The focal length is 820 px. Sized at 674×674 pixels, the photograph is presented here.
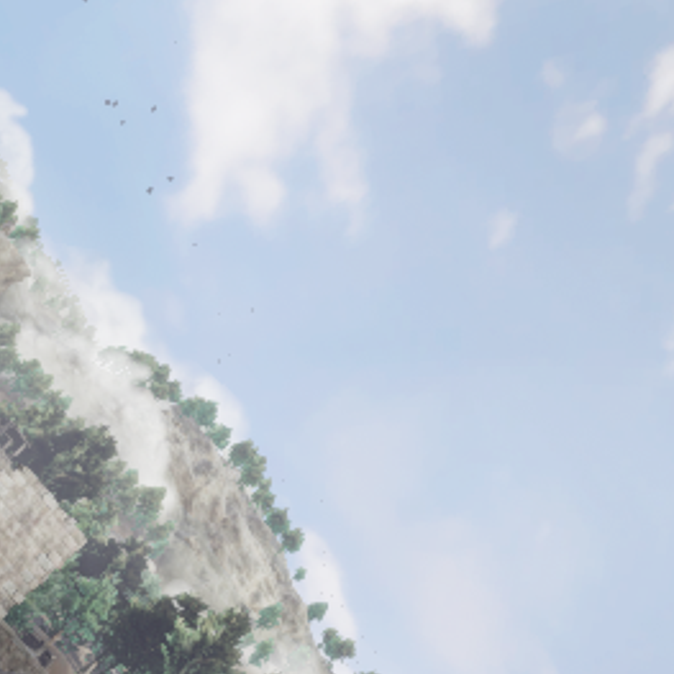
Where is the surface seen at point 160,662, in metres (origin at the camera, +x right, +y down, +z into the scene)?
(-14.84, 27.25, 64.64)

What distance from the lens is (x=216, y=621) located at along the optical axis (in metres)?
65.5

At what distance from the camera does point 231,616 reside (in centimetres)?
6660

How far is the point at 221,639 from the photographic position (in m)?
65.7

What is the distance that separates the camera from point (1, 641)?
30479mm

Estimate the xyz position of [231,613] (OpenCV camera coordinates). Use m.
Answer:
(-9.05, 23.40, 66.56)

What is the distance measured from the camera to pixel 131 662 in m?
65.8

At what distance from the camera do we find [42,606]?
48.5 meters

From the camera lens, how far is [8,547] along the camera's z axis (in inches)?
1185

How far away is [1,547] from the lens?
29931 mm

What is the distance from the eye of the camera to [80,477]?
74792 millimetres
